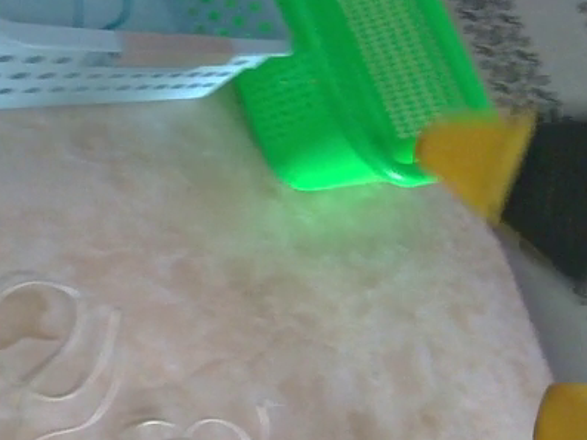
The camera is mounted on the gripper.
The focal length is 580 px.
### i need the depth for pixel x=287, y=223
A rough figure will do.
43 cm.

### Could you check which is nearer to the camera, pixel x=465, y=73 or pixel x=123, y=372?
Pixel x=123, y=372.

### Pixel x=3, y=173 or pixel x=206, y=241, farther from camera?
Pixel x=206, y=241.

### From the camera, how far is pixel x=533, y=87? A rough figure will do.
77 cm.

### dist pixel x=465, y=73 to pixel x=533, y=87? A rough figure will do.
27 cm.

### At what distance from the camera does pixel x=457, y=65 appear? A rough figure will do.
56 cm.

